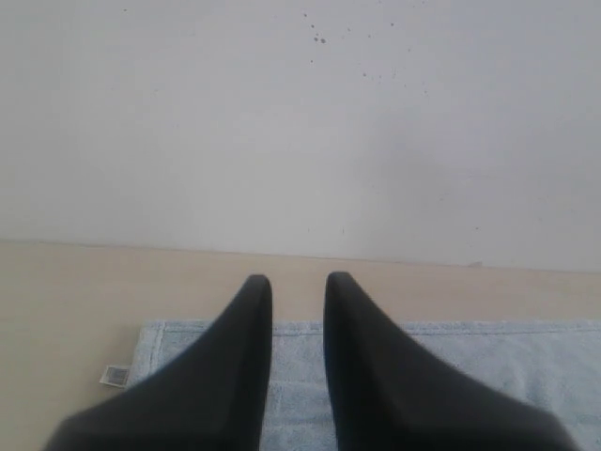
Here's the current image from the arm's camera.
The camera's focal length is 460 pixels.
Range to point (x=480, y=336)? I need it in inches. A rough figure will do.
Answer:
21 in
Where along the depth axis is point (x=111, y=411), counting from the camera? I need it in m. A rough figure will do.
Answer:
0.06 m
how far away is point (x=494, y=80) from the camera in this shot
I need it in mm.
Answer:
596 mm
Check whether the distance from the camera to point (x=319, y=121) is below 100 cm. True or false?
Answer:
True
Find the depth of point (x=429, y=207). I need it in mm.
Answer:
663 mm
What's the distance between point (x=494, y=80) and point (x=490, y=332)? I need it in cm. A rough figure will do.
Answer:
31 cm
